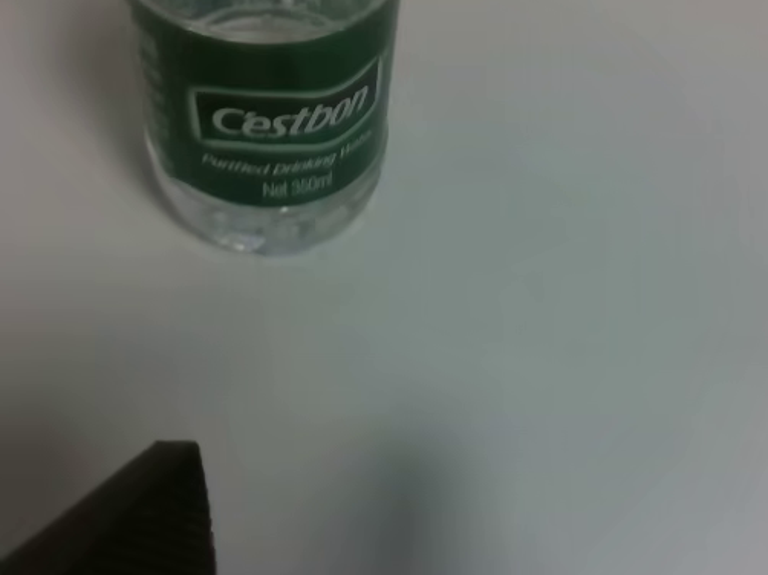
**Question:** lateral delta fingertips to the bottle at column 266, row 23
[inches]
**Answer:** 1.8 left

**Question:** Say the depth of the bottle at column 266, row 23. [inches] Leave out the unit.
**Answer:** 7.0

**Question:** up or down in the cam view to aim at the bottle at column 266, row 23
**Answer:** up

